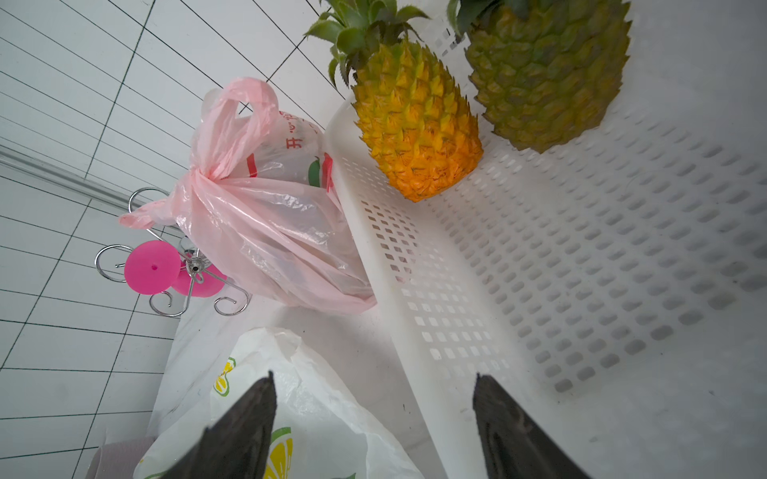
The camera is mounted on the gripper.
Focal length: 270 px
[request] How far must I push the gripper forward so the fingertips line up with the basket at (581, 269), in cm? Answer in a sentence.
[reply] The axial distance from the jaws to the basket at (581, 269) is 11.1 cm.
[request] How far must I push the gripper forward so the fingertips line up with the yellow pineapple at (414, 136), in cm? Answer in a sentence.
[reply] The axial distance from the jaws to the yellow pineapple at (414, 136) is 17.6 cm.
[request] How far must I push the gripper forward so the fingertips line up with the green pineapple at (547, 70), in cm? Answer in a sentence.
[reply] The axial distance from the jaws to the green pineapple at (547, 70) is 13.6 cm.
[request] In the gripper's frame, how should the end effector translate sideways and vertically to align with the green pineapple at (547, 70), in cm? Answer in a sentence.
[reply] The alignment correction needed for the green pineapple at (547, 70) in the gripper's own frame is 11.0 cm right and 10.1 cm up.
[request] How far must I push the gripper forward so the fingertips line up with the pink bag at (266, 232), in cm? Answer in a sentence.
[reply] The axial distance from the jaws to the pink bag at (266, 232) is 14.9 cm.
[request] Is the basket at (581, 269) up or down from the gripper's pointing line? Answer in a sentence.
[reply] In the end effector's frame, the vertical direction toward the basket at (581, 269) is down.
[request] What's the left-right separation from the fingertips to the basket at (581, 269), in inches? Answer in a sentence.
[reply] To be in line with the basket at (581, 269), the fingertips should slide 6.2 in right.
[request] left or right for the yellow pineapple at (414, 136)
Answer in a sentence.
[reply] Aligning the TCP with the yellow pineapple at (414, 136) requires a shift to the right.
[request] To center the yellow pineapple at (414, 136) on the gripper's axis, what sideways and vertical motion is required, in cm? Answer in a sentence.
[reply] The sideways and vertical offset from the gripper's axis to the yellow pineapple at (414, 136) is 3.3 cm right and 5.9 cm up.
